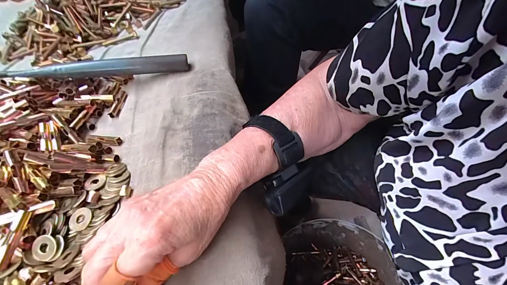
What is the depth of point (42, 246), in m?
0.212
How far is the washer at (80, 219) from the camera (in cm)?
23.2
